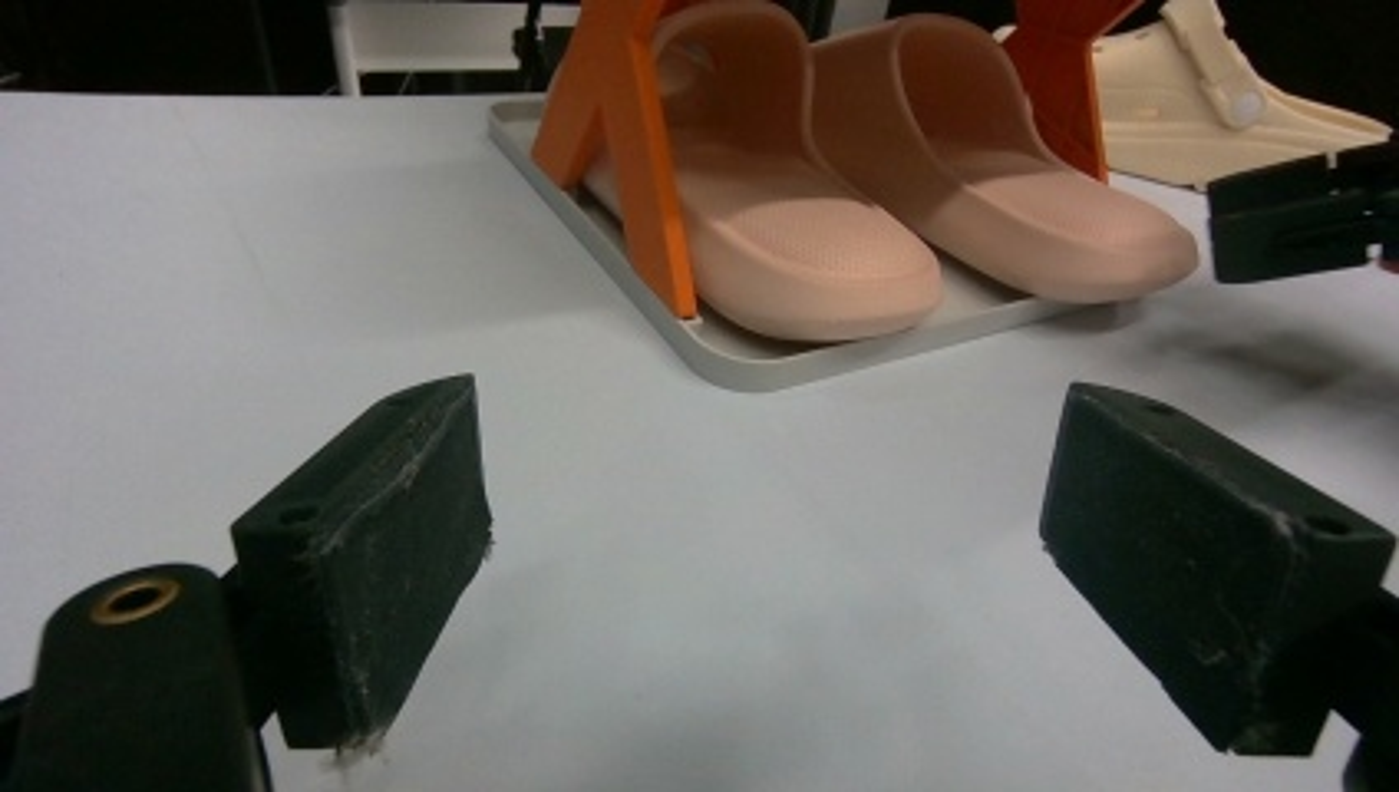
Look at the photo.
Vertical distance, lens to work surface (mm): 139
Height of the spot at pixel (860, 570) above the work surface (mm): 0
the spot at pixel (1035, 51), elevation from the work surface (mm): 76
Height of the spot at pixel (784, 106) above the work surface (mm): 49
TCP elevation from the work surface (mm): 64
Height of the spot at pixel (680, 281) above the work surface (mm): 22
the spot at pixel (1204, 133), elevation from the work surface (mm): 31
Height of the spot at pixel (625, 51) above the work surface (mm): 80
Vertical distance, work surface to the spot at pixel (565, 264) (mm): 0
